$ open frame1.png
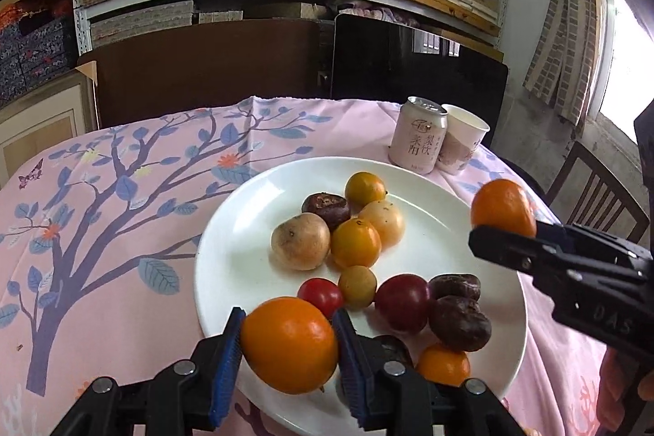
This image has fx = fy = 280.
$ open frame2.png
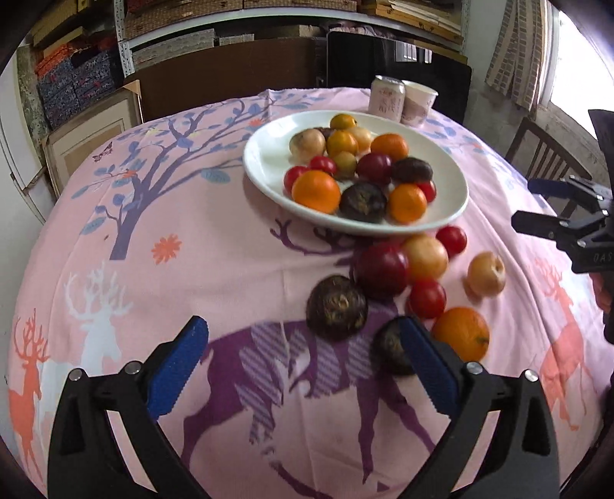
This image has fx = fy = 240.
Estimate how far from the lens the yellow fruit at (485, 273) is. The depth is 0.152 meters.
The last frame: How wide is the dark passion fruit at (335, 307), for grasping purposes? I'd say 0.040 meters.
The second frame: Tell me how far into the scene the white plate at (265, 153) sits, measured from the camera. Its depth is about 0.257 meters.
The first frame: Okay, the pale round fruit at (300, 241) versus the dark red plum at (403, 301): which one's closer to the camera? The dark red plum is nearer.
